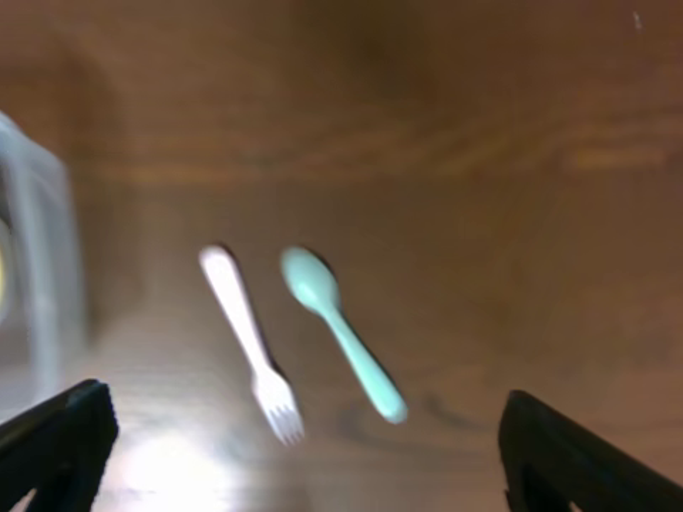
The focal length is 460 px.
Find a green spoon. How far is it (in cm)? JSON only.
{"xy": [309, 279], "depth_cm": 36.5}
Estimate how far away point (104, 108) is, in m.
0.353
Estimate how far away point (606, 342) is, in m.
0.400
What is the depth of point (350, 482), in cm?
38.2
